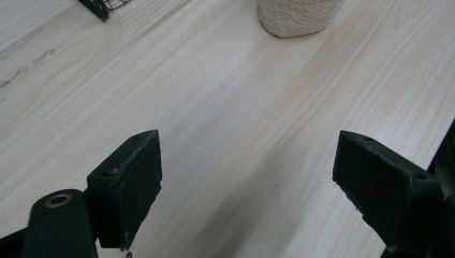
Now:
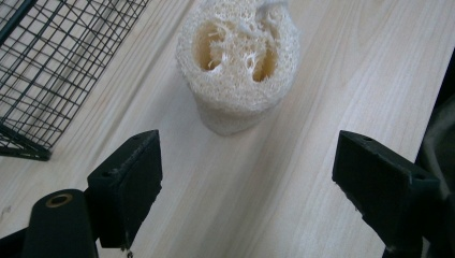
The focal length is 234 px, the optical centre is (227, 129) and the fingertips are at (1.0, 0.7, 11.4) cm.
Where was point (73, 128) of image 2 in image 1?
[136, 2]
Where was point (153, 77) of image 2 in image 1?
out of view
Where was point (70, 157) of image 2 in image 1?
[125, 24]
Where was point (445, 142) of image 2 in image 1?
out of view
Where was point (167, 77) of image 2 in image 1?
out of view
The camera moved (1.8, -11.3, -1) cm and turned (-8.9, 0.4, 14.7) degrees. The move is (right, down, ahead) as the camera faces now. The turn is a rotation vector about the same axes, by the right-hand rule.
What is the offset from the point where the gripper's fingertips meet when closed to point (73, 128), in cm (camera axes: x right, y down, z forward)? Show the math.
In image 1: (136, 2)
Lens distortion: small
Without the rotation = (136, 2) rotated by (8.9, -0.4, -14.7) degrees = (88, -18)
Parallax in y = -18 − 128 = -146 px
Pixels from centre = -18 − 129 = -147 px
Depth = (focal length × move down − pixels from centre × move ahead) / parallax = (234 × (-11.3) − (-147) × (-1)) / (-146) = (-2644.2 − 147) / (-146) = -2791.2 / (-146) = 19.1 cm
Right of the camera = (x − centre x) × depth / focal length = (73 − 227) × 19.1 / 234 = -12.6 cm
Down from the camera = (y − centre y) × depth / focal length = (128 − 129) × 19.1 / 234 = -0.1 cm
From the fingertips = (right, down, depth) − fingertips = (-12.6, -0.1, 19.1) − (1.0, 0.7, 11.4) = (-13.6, -0.8, 7.7) cm
Would the fingertips close on that exact spot? no
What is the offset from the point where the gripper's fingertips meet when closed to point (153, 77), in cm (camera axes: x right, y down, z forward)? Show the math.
In image 1: out of view, so can't triangulate
Estimated depth ≈ 19.6 cm
Right of the camera = (x − centre x) × depth / focal length = (153 − 227) × 19.6 / 234 = -6.2 cm
Down from the camera = (y − centre y) × depth / focal length = (77 − 129) × 19.6 / 234 = -4.4 cm
From the fingertips = (right, down, depth) − fingertips = (-6.2, -4.4, 19.6) − (1.0, 0.7, 11.4) = (-7.2, -5.1, 8.2) cm
Would the fingertips close on that exact spot? no
